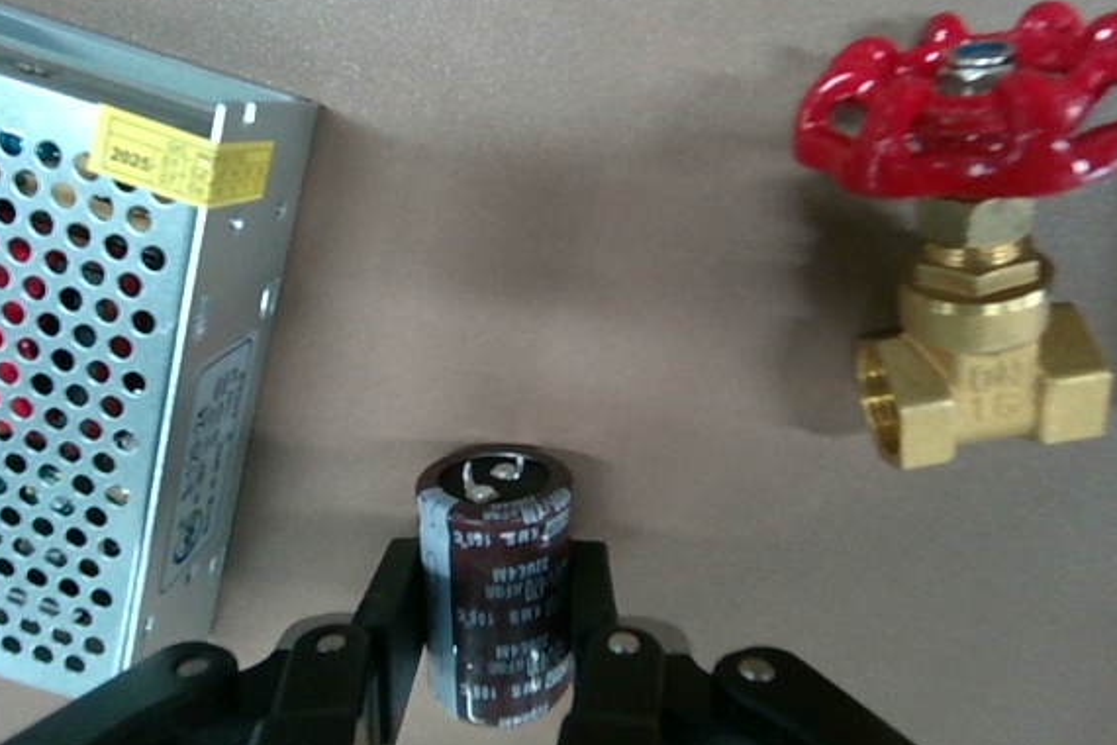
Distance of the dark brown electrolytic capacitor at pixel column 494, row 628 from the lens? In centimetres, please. 13.8 centimetres.
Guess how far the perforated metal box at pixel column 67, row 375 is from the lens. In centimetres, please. 12.3 centimetres.
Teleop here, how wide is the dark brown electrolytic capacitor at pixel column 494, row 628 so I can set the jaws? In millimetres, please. 27 millimetres.
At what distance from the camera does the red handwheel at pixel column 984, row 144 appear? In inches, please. 3.8 inches.
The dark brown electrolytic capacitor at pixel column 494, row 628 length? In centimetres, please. 5.3 centimetres.
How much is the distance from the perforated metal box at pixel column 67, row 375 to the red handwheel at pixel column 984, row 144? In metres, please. 0.140 metres.
